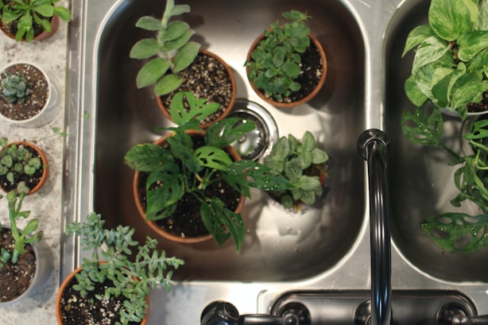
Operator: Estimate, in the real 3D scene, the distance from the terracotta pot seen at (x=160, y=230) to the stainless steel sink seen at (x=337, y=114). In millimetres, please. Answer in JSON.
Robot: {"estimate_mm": 298}
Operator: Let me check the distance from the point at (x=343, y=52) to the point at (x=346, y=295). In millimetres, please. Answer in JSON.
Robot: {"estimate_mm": 348}
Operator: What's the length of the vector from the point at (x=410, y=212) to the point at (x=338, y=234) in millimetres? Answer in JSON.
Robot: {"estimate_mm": 108}
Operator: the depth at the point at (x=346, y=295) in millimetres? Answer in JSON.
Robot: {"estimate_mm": 1002}
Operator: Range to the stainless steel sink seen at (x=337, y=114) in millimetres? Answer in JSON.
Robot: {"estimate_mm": 1111}
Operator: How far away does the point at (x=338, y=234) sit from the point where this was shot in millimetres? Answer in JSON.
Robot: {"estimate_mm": 1075}
